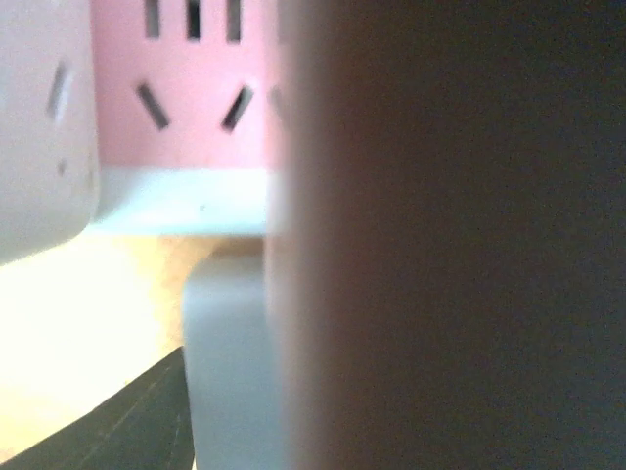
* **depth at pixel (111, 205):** 2.5 inches
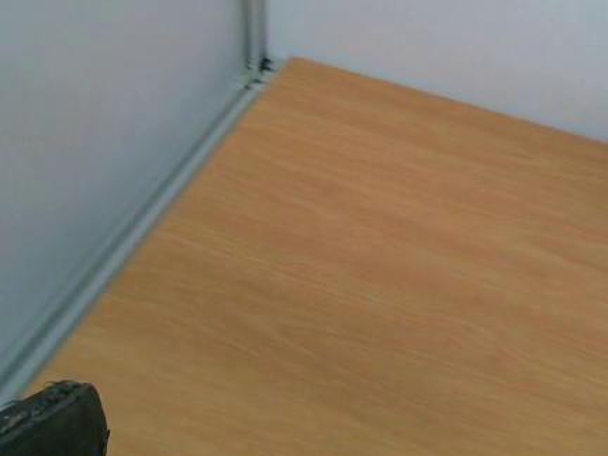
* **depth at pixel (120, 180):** 21.3 inches
